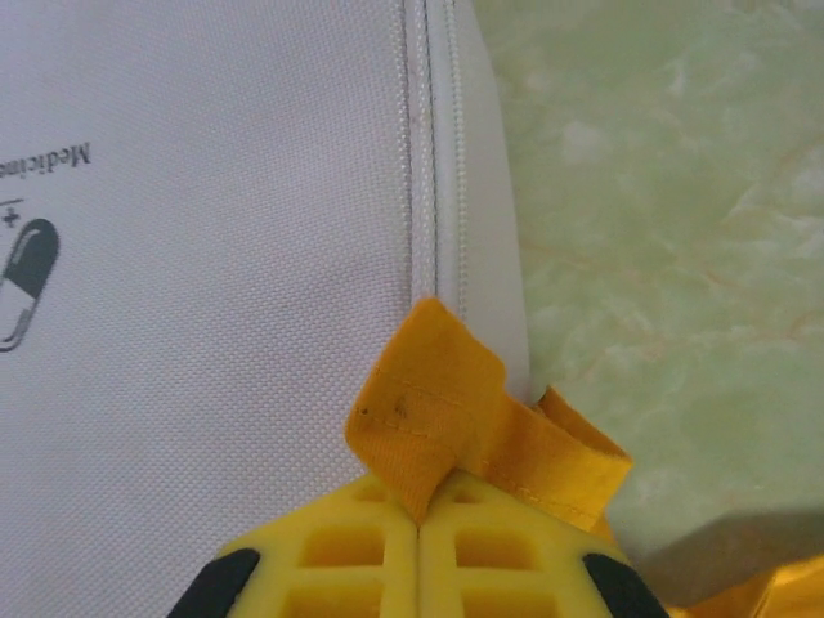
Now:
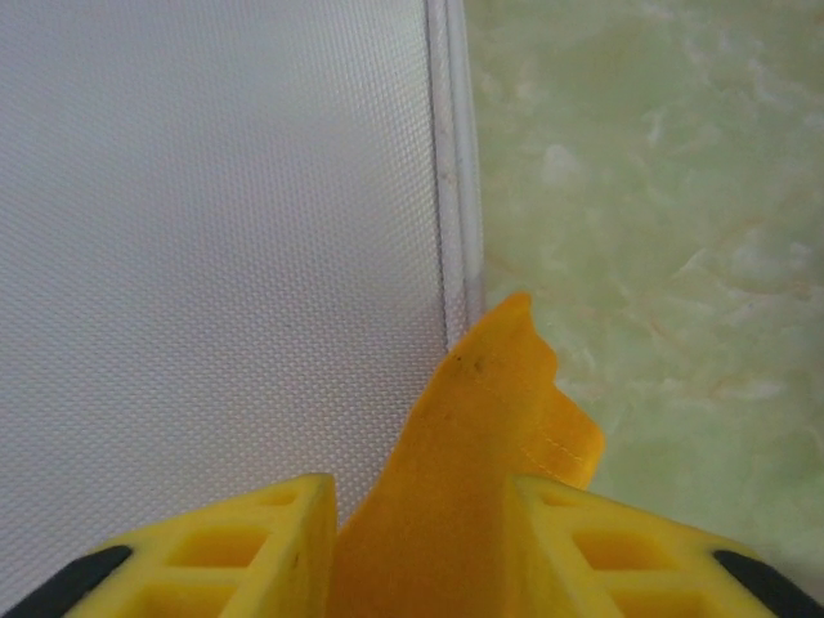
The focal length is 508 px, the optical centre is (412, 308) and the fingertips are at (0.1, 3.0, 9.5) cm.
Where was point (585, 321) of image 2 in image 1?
[632, 284]
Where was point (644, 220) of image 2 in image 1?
[681, 171]
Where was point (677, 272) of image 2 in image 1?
[728, 215]
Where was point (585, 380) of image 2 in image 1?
[641, 342]
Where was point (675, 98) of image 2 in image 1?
[696, 39]
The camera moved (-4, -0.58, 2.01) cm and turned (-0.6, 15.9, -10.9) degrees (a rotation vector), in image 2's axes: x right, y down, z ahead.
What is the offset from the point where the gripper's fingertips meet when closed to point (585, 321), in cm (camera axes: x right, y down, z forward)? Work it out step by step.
In image 1: (632, 284)
Lens distortion: small
Corrected for the turn = (632, 284) rotated by (0.6, -15.9, 10.9) degrees = (481, 307)
Parallax in x = 481 - 585 = -104 px
Pixels from centre = 481 - 412 = 69 px
Depth = (focal length * move right - pixels from centre * move ahead) / parallax = (508 * (-4) - 69 * 2.01) / (-104) = (-2032 - 138.69) / (-104) = -2170.69 / (-104) = 20.9 cm
Right of the camera = (x - centre x) * depth / focal length = (585 - 412) * 20.9 / 508 = 7.1 cm
Down from the camera = (y - centre y) * depth / focal length = (321 - 308) * 20.9 / 508 = 0.5 cm
From the fingertips = (right, down, depth) - fingertips = (7.1, 0.5, 20.9) - (0.1, 3.0, 9.5) = (7.0, -2.5, 11.4) cm
Would closing now pinch that exact spot? no
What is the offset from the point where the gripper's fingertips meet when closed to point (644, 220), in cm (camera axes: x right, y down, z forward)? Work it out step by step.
In image 1: (681, 171)
Lens distortion: small
Corrected for the turn = (681, 171) rotated by (0.6, -15.9, 10.9) degrees = (540, 215)
Parallax in x = 540 - 644 = -104 px
Pixels from centre = 540 - 412 = 128 px
Depth = (focal length * move right - pixels from centre * move ahead) / parallax = (508 * (-4) - 128 * 2.01) / (-104) = (-2032 - 257.28) / (-104) = -2289.28 / (-104) = 22.0 cm
Right of the camera: about 10.2 cm
Down from the camera: about -3.8 cm
From the fingertips = (right, down, depth) - fingertips = (10.2, -3.8, 22.0) - (0.1, 3.0, 9.5) = (10.1, -6.8, 12.5) cm
Would closing now pinch that exact spot? no
